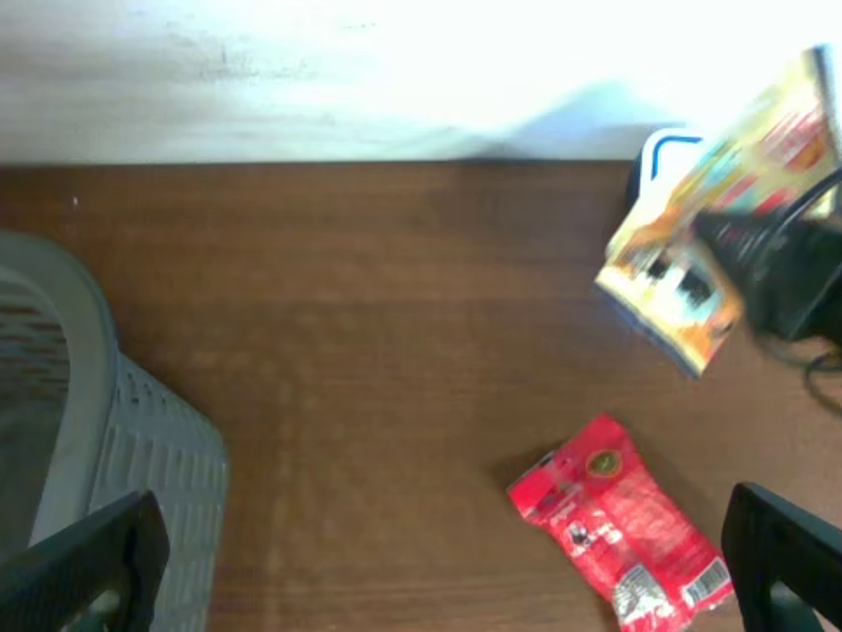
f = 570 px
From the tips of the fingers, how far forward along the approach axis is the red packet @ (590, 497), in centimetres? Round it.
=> 27
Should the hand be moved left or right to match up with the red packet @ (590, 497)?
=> right
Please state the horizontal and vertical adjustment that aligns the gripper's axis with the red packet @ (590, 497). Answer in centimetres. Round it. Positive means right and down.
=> [11, 26]
